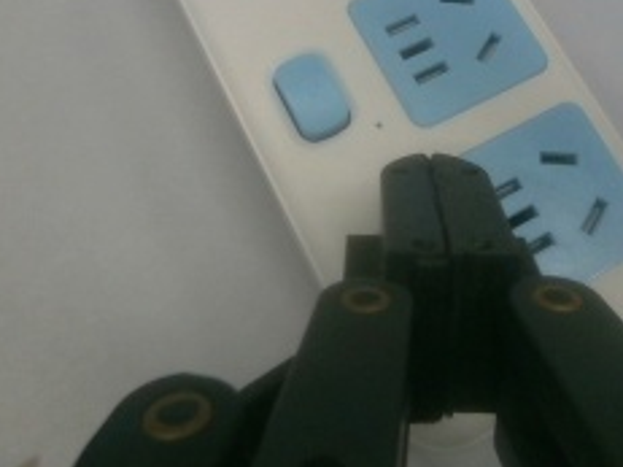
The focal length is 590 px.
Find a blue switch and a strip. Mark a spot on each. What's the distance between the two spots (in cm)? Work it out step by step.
Blue switch: at (308, 95), depth ≈ 11.9 cm
Strip: at (271, 14), depth ≈ 12.6 cm
Gap across the image ≈ 2.0 cm
Depth gap = 12.6 − 11.9 = 0.7 cm
Straight-line distance = √(gap across the image² + depth gap²) = √(2.0² + 0.7²) = 2.1 cm
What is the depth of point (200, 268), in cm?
13.9
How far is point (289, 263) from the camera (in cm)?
14.0
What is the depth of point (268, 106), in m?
0.120
